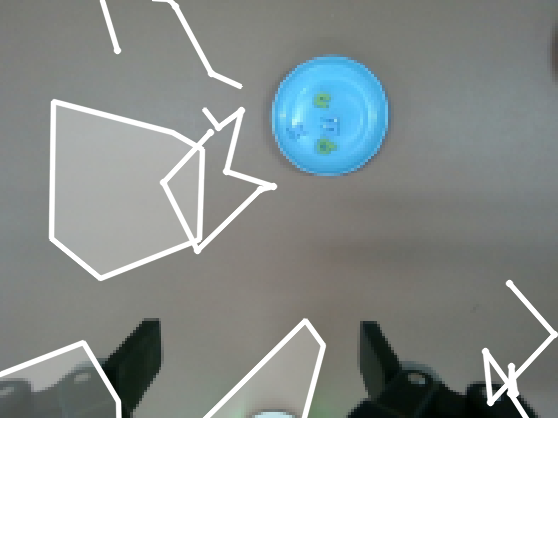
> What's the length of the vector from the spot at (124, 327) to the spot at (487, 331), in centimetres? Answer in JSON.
{"answer_cm": 73.0}
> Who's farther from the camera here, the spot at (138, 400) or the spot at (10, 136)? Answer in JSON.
{"answer": "spot at (10, 136)"}
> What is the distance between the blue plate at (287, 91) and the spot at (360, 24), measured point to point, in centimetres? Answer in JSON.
{"answer_cm": 16.8}
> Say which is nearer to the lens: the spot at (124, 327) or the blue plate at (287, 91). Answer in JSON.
{"answer": "blue plate at (287, 91)"}
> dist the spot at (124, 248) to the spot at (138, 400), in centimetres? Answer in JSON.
{"answer_cm": 58.7}
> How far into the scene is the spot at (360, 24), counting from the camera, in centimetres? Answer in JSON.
{"answer_cm": 57.3}
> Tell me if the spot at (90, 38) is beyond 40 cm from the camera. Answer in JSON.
{"answer": true}
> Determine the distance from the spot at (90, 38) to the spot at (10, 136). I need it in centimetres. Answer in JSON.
{"answer_cm": 23.9}
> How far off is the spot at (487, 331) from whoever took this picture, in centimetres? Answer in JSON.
{"answer_cm": 66.0}
